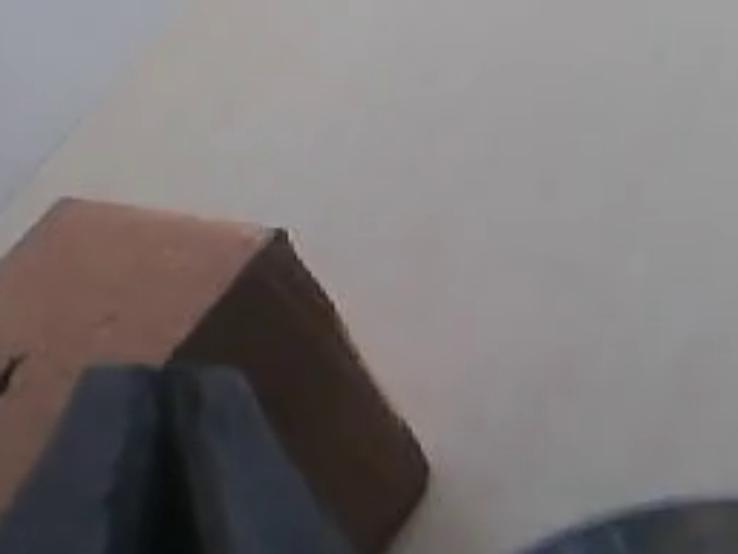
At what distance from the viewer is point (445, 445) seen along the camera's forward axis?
1.578 feet

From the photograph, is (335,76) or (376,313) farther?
(335,76)

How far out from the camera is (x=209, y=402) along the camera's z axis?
10.9cm

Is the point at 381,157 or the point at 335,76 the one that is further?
the point at 335,76

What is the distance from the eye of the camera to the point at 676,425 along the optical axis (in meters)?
0.441

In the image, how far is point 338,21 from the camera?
768mm

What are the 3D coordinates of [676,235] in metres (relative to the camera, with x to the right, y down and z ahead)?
(0.102, -0.015, 0.503)

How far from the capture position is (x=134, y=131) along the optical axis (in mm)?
793

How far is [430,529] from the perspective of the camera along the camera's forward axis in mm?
457

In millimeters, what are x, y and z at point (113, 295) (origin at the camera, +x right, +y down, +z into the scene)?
(-79, 7, 439)

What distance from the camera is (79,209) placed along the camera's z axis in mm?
498

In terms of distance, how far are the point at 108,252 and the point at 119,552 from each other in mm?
382

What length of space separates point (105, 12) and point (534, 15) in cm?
30.0

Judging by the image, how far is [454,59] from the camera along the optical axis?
0.669 metres

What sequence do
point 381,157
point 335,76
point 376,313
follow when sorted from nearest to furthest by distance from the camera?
point 376,313
point 381,157
point 335,76

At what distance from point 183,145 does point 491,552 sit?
14.45 inches

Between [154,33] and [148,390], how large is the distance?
2.593 ft

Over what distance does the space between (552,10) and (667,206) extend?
173mm

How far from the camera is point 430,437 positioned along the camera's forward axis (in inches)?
19.18

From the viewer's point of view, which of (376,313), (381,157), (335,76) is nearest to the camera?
(376,313)

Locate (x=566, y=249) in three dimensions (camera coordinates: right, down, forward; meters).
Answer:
(0.069, -0.011, 0.525)
